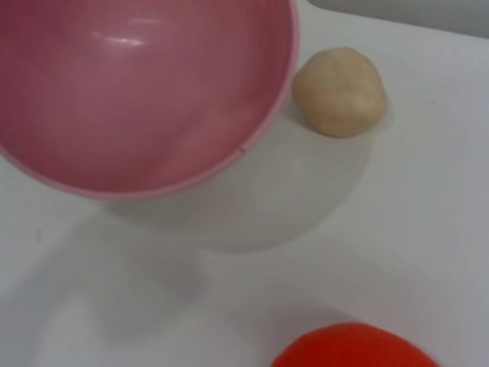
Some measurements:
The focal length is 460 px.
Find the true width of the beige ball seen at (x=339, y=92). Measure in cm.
5.5 cm
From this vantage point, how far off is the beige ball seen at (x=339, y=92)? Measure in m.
0.283 m
